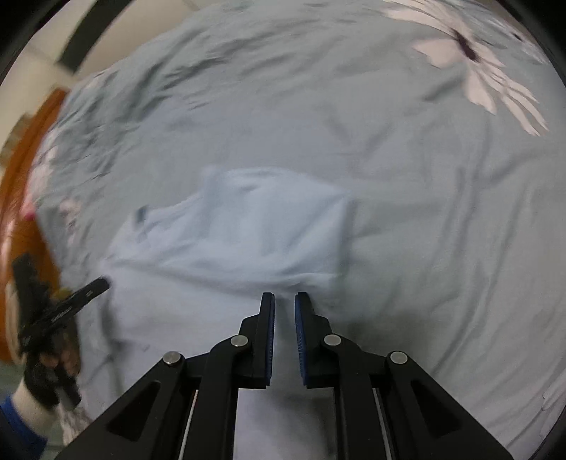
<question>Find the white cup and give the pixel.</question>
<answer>There isn't a white cup in this view.</answer>
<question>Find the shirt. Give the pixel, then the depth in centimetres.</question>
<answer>(247, 230), 16.6 cm</answer>
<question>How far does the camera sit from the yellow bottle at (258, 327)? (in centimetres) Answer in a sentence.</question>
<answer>There isn't a yellow bottle in this view.</answer>
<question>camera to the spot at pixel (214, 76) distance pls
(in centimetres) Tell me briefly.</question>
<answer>Roughly 23.4 cm from the viewpoint.</answer>
